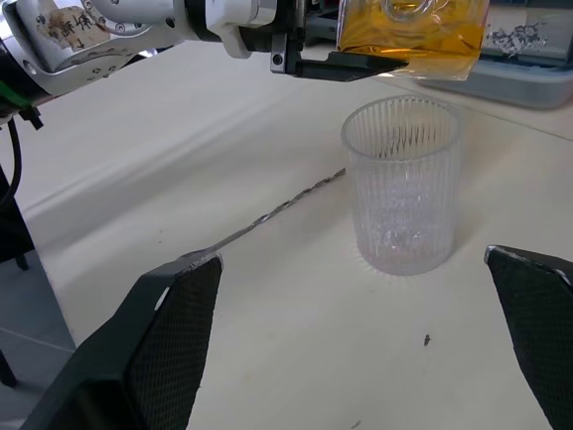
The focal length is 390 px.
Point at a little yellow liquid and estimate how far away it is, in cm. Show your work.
Location: (435, 37)
Endpoints: (339, 39), (481, 39)
Apparent size = 481 - 339 = 142 px
Actual size ~ 8.5 cm
Depth = focal length * actual size / apparent size = 390 * 8.5 / 142 = 23.3 cm
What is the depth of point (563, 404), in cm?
7.4
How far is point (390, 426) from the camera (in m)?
0.193
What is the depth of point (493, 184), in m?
0.305
